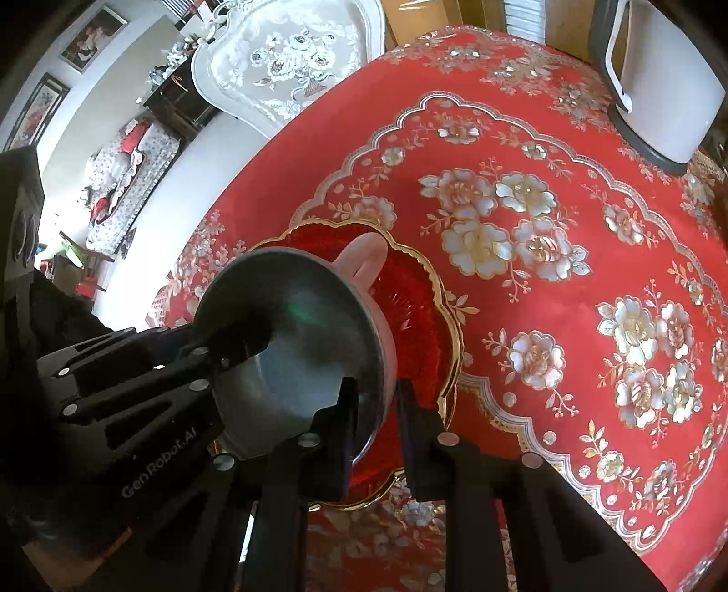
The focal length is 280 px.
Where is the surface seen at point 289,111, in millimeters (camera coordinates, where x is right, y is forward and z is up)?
(-221, 588, 544)

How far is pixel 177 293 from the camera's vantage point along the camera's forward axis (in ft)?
1.122

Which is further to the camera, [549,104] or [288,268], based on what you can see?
[549,104]

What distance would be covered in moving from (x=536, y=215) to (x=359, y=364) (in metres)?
0.206

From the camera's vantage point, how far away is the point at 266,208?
31.3 centimetres

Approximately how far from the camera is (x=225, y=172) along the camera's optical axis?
1696 millimetres

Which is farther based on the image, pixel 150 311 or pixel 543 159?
pixel 150 311

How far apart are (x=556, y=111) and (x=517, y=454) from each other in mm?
379

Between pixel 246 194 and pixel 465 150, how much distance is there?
285 millimetres

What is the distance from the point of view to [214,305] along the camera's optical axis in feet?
0.402

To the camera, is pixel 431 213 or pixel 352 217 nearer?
pixel 431 213

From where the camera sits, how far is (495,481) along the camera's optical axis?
0.064 m

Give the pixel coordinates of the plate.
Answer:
(419, 328)

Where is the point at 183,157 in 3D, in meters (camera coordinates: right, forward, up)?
(-1.975, 2.112, 1.632)

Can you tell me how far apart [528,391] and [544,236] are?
0.431 ft

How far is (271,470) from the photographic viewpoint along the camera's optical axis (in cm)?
6.2

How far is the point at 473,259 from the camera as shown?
219 mm

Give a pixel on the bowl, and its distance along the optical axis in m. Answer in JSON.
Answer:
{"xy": [291, 346], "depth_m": 0.141}

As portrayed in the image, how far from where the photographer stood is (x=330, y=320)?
0.421 ft
